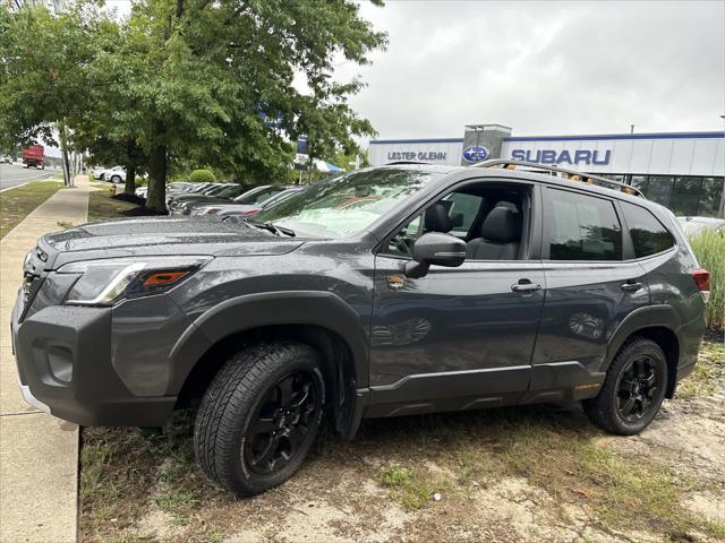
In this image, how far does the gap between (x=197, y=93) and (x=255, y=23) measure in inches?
155

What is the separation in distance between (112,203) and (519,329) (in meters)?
22.9

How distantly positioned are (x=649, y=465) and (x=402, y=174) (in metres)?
2.43

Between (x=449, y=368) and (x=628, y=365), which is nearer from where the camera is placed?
(x=449, y=368)

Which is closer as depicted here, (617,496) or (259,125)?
(617,496)

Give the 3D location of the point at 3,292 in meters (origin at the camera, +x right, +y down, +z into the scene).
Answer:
(-4.04, 0.24, 6.54)

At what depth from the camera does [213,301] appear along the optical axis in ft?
8.23

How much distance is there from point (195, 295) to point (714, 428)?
4140mm

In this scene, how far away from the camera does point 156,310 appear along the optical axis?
2.42 m

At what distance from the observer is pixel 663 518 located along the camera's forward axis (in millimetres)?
3074

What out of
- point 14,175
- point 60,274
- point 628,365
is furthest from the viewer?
point 14,175

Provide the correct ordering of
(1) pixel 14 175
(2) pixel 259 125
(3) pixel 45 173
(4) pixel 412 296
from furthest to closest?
(3) pixel 45 173, (1) pixel 14 175, (2) pixel 259 125, (4) pixel 412 296

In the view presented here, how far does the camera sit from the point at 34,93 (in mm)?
15156

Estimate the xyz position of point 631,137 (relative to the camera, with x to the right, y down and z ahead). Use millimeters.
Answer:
(11340, -5658, 24469)

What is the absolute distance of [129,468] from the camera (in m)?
3.03

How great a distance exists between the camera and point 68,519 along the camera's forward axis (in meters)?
2.58

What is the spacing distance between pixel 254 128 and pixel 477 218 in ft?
39.8

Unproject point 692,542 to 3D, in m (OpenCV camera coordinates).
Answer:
(1.65, 1.36, 2.90)

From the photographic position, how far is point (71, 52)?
49.0ft

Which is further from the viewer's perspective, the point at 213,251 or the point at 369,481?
the point at 369,481

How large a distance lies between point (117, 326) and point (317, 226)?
4.12 feet

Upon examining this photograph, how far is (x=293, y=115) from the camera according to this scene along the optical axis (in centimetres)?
1684

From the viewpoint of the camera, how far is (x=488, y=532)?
110 inches
